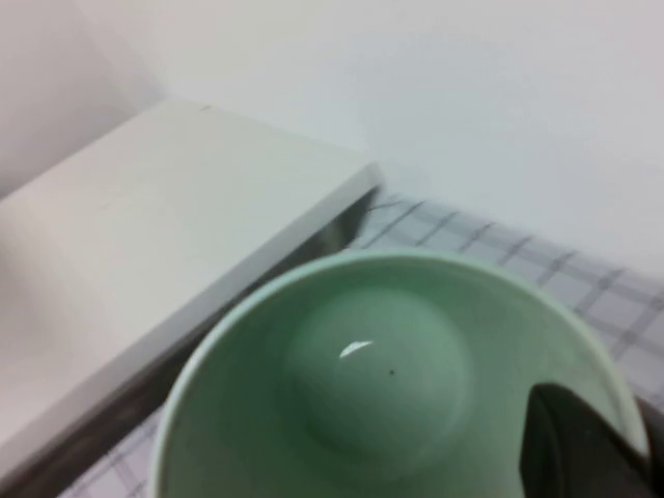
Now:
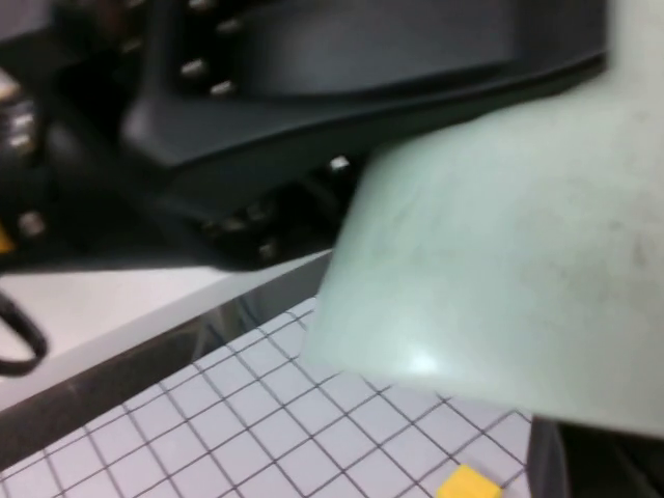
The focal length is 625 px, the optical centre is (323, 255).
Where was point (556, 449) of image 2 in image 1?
on the gripper
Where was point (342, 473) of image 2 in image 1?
out of view
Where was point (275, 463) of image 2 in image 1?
out of view
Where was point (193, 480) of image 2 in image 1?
out of view
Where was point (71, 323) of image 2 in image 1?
out of view
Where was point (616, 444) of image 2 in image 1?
on the gripper
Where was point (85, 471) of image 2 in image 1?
out of view
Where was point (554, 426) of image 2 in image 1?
on the gripper
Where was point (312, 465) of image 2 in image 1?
out of view
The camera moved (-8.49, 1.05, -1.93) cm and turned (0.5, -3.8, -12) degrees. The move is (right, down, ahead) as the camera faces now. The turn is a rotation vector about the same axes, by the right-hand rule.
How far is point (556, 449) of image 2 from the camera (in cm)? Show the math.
In image 1: it moves with the camera, so can't triangulate
Estimated depth ≈ 9.7 cm
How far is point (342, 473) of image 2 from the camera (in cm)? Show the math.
In image 1: out of view, so can't triangulate
Estimated depth ≈ 53.1 cm
